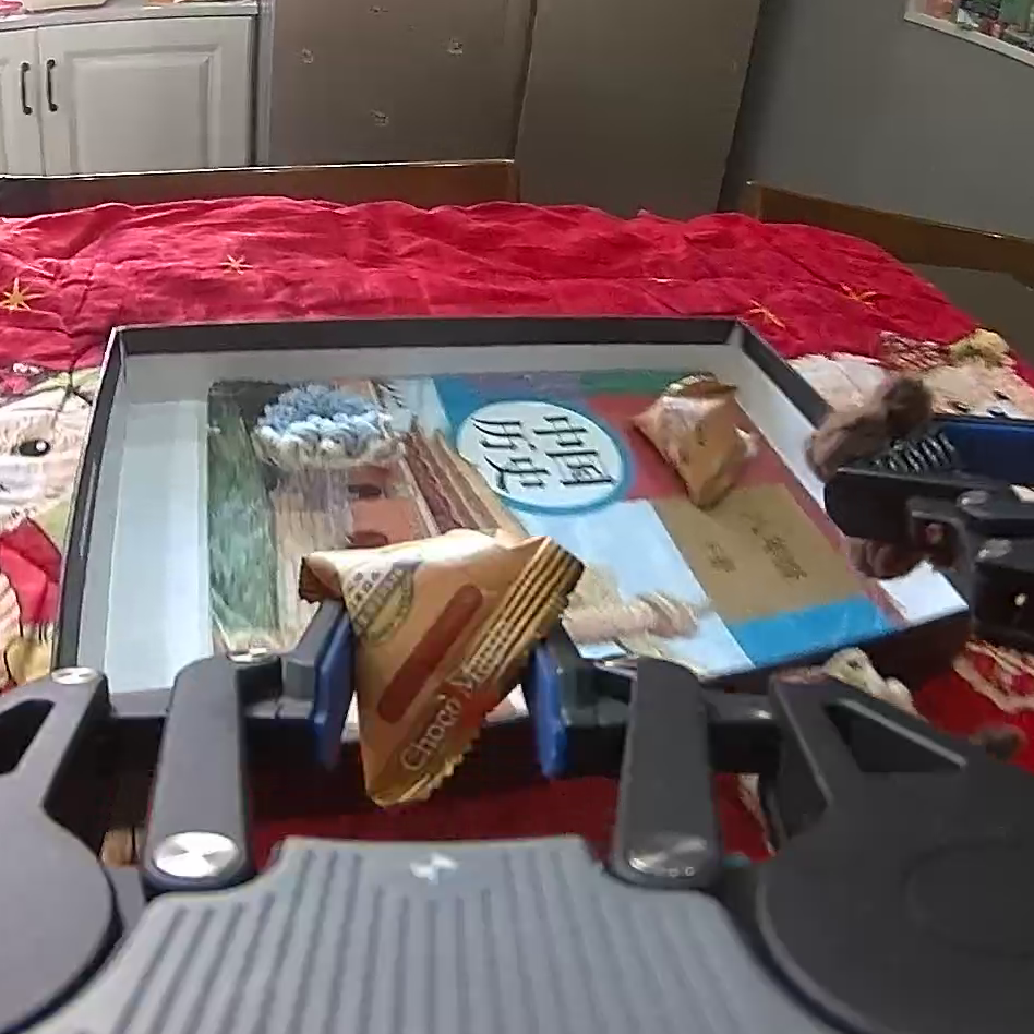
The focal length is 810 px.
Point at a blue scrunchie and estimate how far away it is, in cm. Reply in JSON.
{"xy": [326, 427], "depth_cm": 30.4}
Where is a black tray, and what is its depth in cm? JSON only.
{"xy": [86, 519], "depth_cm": 25.7}
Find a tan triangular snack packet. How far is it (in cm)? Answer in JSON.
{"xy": [446, 639], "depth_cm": 13.9}
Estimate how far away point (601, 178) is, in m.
1.483
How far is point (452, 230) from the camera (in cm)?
55.7
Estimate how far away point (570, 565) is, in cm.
14.7
